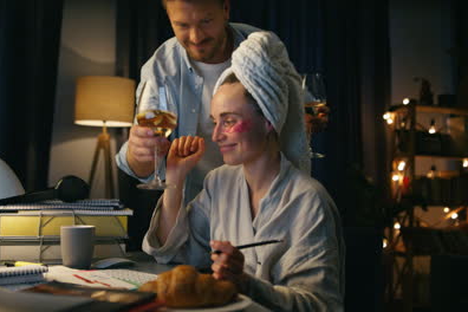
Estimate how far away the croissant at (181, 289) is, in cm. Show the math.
Edge pixels: (138, 288), (236, 288)
Physical size across the view: about 15.3 cm
Size in the image = 236 - 138 = 98 px
Focal length: about 480 px
Distance from the camera = focal length * physical size / size in the image = 480 * 15.3 / 98 = 74.9 cm
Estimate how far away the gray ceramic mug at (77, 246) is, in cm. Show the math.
Edge pixels: (77, 225), (77, 268)
Physical size across the view: about 11.2 cm
Size in the image = 268 - 225 = 43 px
Distance from the camera = focal length * physical size / size in the image = 480 * 11.2 / 43 = 125.0 cm
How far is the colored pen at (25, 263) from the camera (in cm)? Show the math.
Edge pixels: (3, 264), (46, 265)
Physical size across the view: about 10.6 cm
Size in the image = sqrt((46 - 3)^2 + (265 - 264)^2) = 43 px
Distance from the camera = focal length * physical size / size in the image = 480 * 10.6 / 43 = 118.3 cm
